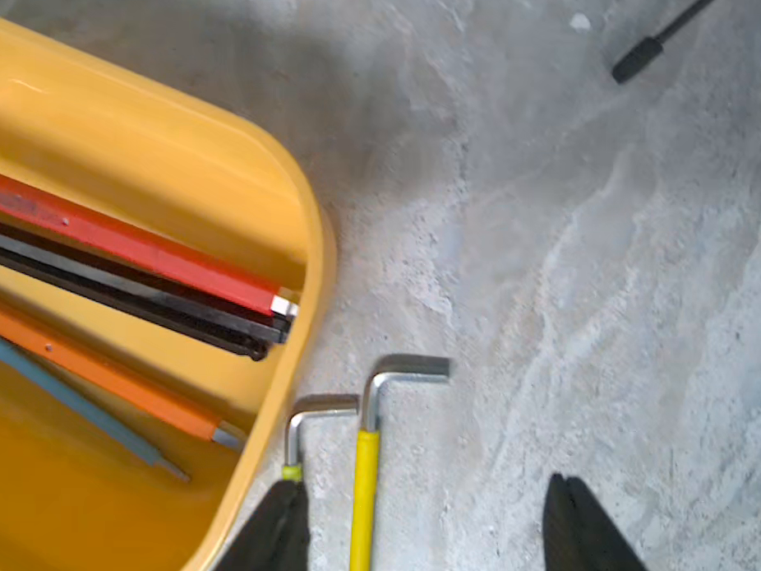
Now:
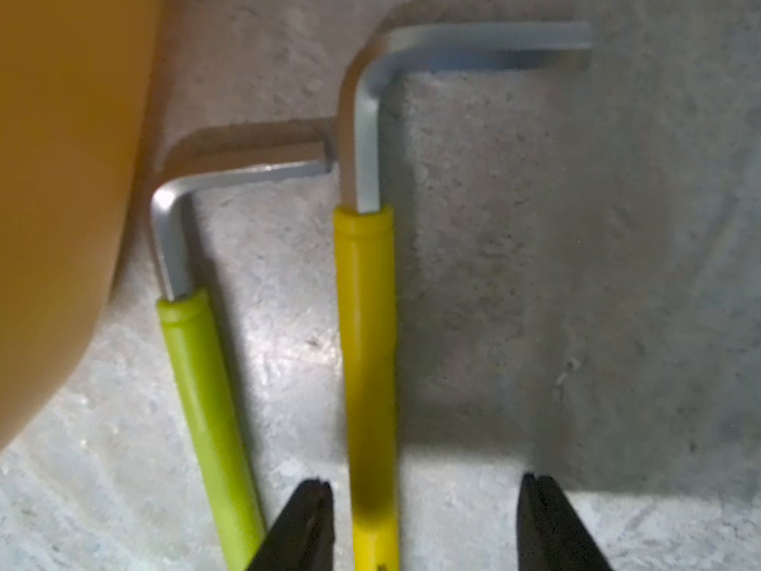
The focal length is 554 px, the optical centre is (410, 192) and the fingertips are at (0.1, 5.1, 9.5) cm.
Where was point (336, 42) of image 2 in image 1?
[364, 366]
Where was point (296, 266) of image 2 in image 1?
[338, 455]
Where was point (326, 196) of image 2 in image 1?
[355, 424]
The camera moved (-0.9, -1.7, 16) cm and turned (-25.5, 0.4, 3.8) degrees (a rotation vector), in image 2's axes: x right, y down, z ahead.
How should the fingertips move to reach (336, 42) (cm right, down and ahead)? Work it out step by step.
Same point in image 1: (364, 366)
Lens distortion: small, but non-square pixels can throw off triangulation
Estimated depth ≈ 8.2 cm
Right of the camera = (x − centre x) × depth / focal length = (336 − 410) × 8.2 / 554 = -1.1 cm
Down from the camera = (y − centre y) × depth / focal length = (42 − 192) × 8.2 / 554 = -2.2 cm
From the fingertips = (right, down, depth) − fingertips = (-1.1, -2.2, 8.2) − (0.1, 5.1, 9.5) = (-1.2, -7.3, -1.3) cm
Between the fingers? no
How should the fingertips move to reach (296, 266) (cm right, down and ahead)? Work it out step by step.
Same point in image 1: (338, 455)
Lens distortion: small, but non-square pixels can throw off triangulation
Estimated depth ≈ 9.3 cm
Right of the camera = (x − centre x) × depth / focal length = (296 − 410) × 9.3 / 554 = -1.9 cm
Down from the camera = (y − centre y) × depth / focal length = (266 − 192) × 9.3 / 554 = 1.2 cm
From the fingertips = (right, down, depth) − fingertips = (-1.9, 1.2, 9.3) − (0.1, 5.1, 9.5) = (-2.0, -3.9, -0.2) cm
Between the fingers? no
